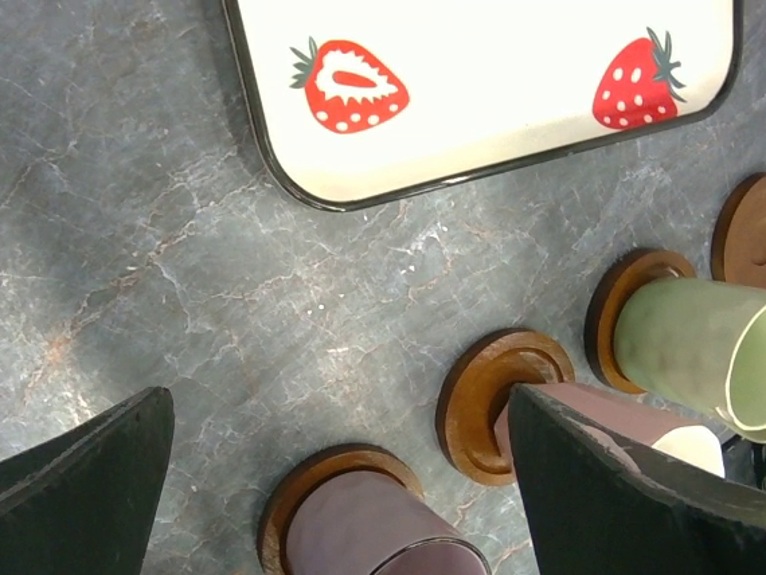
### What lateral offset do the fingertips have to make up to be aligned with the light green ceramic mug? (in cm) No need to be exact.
22 cm to the right

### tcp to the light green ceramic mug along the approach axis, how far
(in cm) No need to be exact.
13 cm

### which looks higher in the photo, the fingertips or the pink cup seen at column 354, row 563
the fingertips

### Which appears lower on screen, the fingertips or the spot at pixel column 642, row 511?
the spot at pixel column 642, row 511

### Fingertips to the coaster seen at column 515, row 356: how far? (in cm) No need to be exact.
26 cm

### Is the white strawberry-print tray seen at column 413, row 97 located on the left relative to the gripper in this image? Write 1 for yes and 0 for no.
0

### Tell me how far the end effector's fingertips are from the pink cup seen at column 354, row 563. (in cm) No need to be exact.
15 cm

